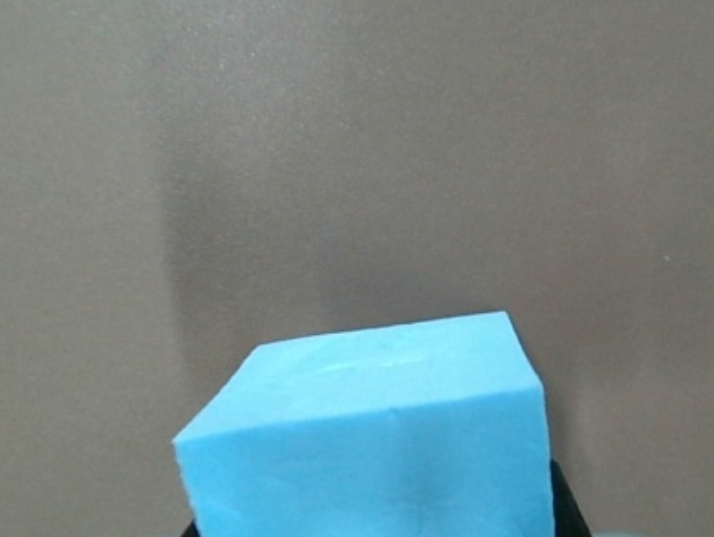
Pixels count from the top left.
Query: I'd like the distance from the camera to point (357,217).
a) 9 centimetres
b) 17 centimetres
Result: b) 17 centimetres
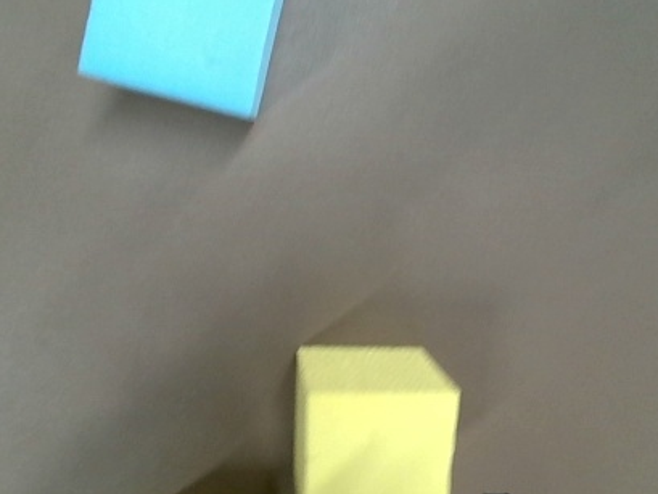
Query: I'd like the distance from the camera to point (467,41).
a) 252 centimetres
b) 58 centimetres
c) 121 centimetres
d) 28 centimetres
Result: d) 28 centimetres
